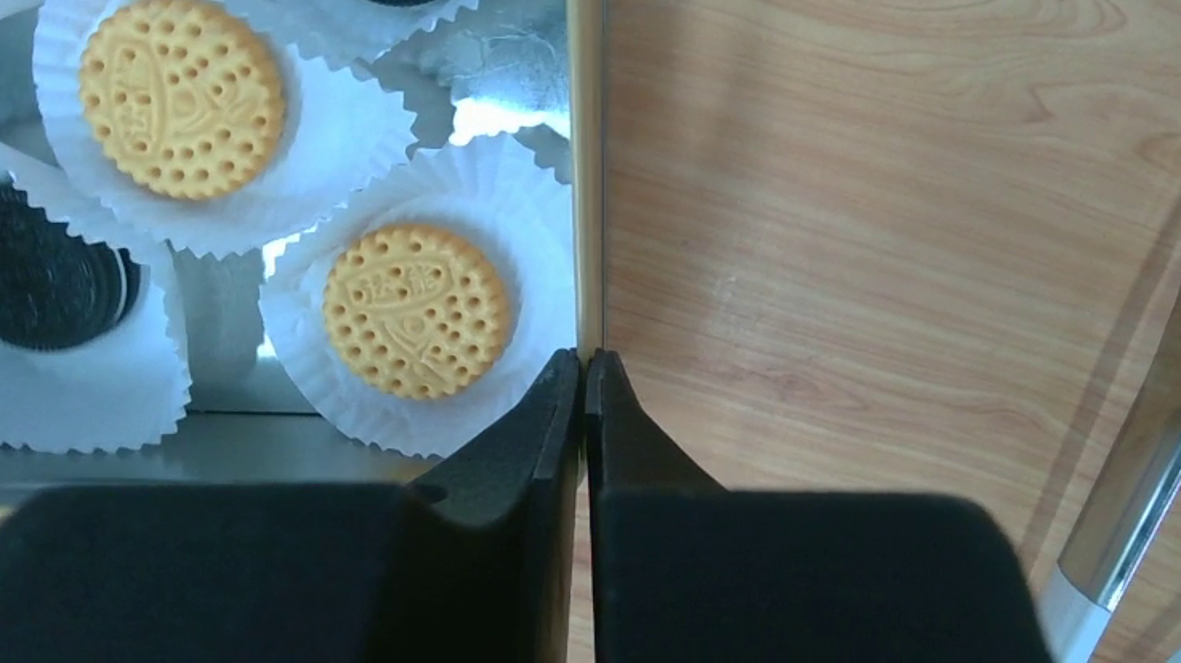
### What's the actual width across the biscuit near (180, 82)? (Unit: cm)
roughly 4.7 cm

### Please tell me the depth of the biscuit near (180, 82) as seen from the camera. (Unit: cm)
roughly 16.0 cm

